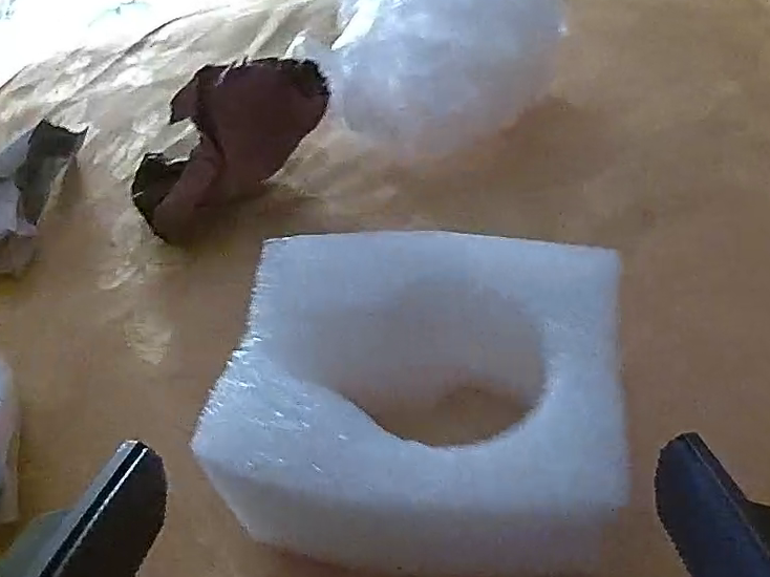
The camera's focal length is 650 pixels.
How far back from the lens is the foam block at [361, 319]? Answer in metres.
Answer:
The camera is separated from the foam block at [361, 319] by 0.128 m.
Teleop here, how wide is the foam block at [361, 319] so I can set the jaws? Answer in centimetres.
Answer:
The breadth of the foam block at [361, 319] is about 7.4 cm.
